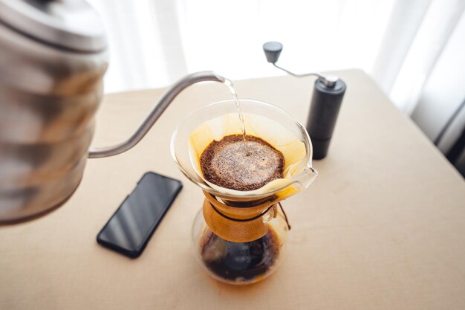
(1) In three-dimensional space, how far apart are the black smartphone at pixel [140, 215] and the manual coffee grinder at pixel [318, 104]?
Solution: 10.7 in
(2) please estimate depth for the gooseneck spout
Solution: 17.2 in
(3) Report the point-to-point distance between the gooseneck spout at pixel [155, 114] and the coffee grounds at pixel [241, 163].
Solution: 4.3 in
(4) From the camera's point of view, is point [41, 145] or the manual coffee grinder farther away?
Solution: the manual coffee grinder
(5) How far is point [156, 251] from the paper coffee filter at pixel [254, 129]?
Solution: 7.3 in
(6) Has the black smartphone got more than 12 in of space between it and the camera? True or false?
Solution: true
